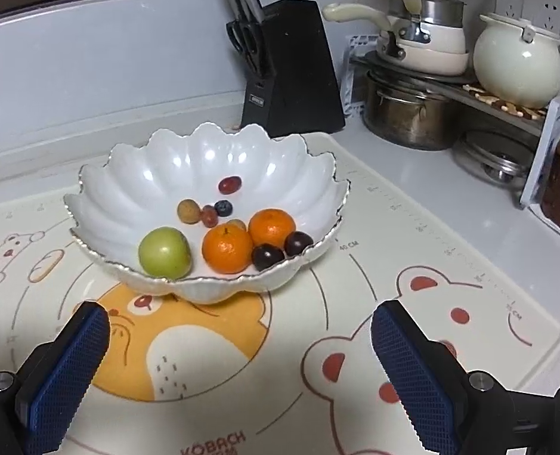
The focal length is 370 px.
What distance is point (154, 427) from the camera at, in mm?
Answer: ~222 mm
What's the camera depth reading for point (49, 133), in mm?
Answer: ~491 mm
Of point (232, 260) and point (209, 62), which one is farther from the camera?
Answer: point (209, 62)
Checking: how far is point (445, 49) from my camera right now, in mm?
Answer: ~516 mm
